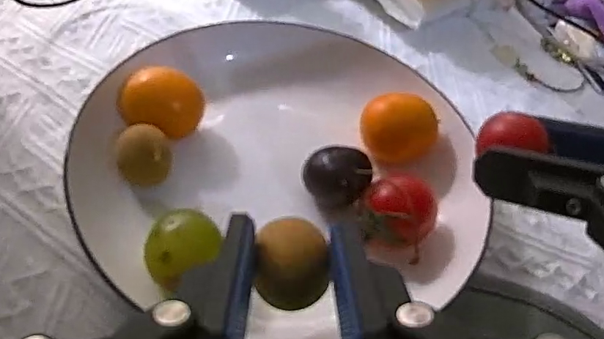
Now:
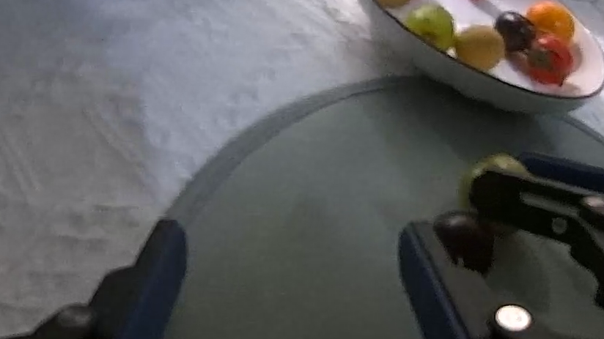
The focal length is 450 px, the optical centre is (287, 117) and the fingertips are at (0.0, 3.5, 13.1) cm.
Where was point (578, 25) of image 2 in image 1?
[444, 100]
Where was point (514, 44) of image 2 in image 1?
[336, 202]
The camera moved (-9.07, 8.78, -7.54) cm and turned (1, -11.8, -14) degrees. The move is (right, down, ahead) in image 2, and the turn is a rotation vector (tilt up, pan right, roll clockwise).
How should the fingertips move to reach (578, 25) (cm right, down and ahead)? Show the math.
Same point in image 1: (444, 100)
Lens distortion: too large to triangulate
Depth by eye ~ 26.6 cm
Right of the camera ~ 20.7 cm
Down from the camera ~ -6.5 cm
From the fingertips = (right, down, depth) - fingertips = (20.7, -6.5, 26.6) - (0.0, 3.5, 13.1) = (20.7, -10.0, 13.5) cm
Between the fingers? no
